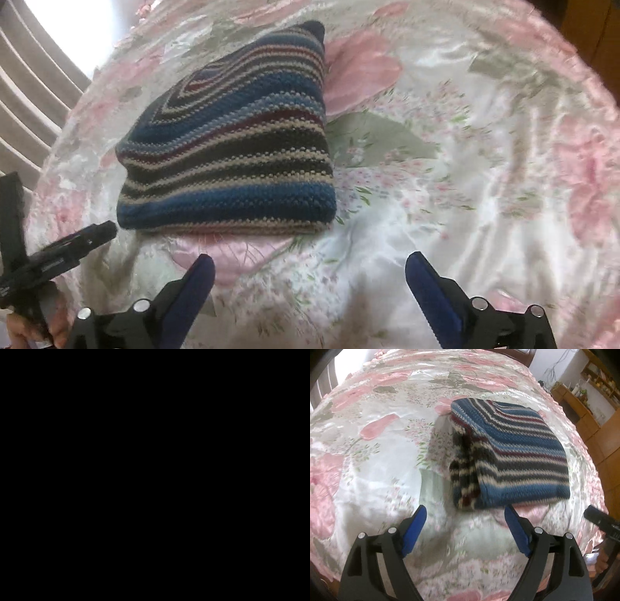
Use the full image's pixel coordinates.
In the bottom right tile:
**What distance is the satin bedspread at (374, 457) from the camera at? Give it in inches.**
Around 6.2 inches

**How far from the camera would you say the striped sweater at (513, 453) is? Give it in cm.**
Around 17.3 centimeters

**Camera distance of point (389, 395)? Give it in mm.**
Around 244 millimeters

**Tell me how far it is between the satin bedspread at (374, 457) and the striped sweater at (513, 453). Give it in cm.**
Around 23.2 centimeters

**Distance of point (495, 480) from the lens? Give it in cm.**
Around 13.7 centimeters

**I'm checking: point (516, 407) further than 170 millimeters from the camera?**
Yes

